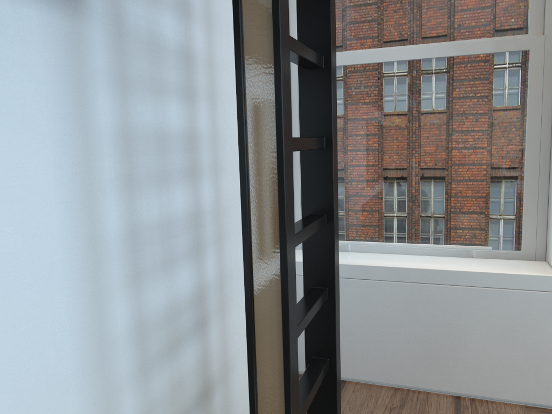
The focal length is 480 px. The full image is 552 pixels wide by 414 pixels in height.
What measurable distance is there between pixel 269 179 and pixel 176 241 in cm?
65

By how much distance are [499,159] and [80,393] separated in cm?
230

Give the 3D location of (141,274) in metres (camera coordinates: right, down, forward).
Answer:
(-0.42, 0.21, 1.51)

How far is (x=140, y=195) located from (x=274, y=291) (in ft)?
1.85

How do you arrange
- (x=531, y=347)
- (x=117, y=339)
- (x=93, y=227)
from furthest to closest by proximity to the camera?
(x=531, y=347)
(x=117, y=339)
(x=93, y=227)

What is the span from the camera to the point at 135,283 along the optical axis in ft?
4.86

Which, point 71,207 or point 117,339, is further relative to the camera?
point 117,339

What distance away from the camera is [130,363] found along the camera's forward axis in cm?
146

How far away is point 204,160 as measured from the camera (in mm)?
1890

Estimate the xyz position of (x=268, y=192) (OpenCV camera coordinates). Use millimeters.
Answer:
(-19, -37, 1185)

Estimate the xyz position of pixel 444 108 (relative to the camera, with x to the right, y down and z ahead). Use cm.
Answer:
(93, -54, 264)

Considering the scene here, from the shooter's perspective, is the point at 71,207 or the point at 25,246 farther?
the point at 71,207

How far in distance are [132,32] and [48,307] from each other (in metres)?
0.83

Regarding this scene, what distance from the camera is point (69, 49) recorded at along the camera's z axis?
47.6 inches

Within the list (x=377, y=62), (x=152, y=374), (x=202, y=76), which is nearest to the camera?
(x=152, y=374)

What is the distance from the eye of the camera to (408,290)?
8.26 feet

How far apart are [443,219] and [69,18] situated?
219 cm

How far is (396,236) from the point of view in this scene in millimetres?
2832

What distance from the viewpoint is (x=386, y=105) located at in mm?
2746

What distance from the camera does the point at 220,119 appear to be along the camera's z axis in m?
2.02

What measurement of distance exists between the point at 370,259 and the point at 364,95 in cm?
94

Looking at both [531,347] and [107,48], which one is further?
[531,347]

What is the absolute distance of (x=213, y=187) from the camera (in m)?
1.96
